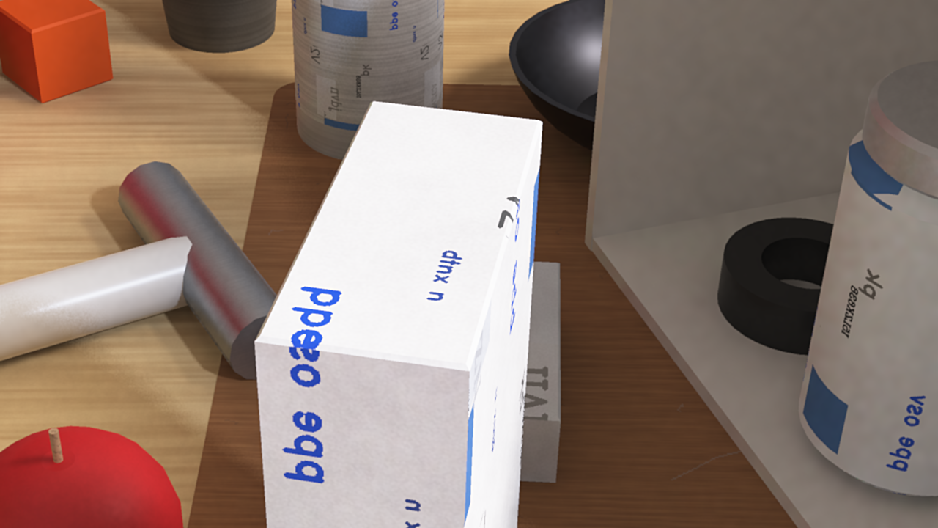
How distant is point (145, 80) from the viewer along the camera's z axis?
69.8cm

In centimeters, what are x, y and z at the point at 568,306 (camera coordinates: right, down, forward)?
(3.7, 1.6, 56.6)

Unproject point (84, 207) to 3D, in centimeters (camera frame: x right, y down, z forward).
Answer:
(-15.3, -2.3, 61.2)

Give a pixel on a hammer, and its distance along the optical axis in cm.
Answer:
[147, 278], 53.7 cm

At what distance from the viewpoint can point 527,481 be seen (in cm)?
48.9

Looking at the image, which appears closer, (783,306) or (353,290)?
(353,290)

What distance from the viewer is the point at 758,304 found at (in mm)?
533

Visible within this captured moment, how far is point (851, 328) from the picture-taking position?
0.455 meters

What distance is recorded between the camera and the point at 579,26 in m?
0.697

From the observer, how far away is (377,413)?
0.269m

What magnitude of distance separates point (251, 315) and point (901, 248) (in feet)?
0.695

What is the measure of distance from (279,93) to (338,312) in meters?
0.433

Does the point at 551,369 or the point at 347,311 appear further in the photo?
the point at 551,369

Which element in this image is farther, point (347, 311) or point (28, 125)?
point (28, 125)

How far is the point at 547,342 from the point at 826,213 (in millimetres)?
165

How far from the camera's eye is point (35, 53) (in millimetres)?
663

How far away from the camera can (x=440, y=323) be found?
0.883 feet

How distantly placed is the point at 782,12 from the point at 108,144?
28.5 cm
